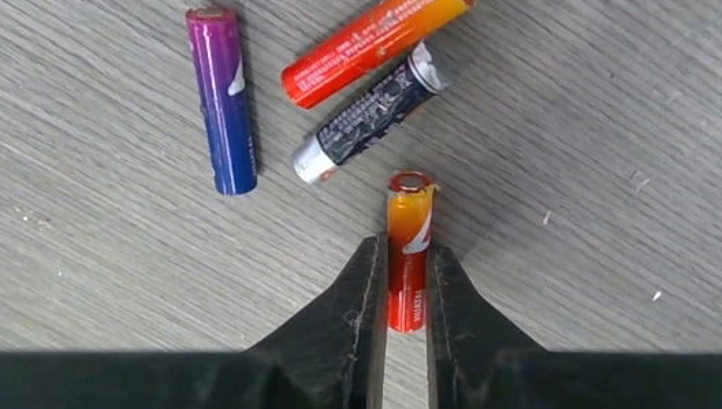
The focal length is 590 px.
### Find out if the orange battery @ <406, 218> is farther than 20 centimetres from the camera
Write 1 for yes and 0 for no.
0

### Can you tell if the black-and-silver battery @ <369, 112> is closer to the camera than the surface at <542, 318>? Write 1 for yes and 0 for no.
1

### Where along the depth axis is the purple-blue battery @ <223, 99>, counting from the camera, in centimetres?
13.3

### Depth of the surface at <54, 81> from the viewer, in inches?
6.1

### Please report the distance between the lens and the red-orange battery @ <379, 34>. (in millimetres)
115

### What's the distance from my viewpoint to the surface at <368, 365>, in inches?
3.5

